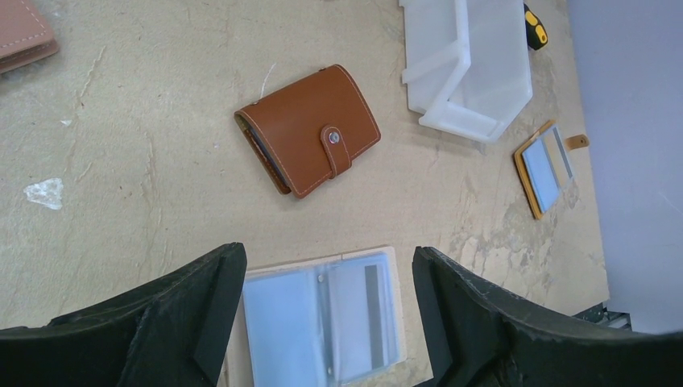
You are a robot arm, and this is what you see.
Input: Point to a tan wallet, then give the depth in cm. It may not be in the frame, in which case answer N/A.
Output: [20, 36], 17.5 centimetres
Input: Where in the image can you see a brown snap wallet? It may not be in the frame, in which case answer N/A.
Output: [310, 129]
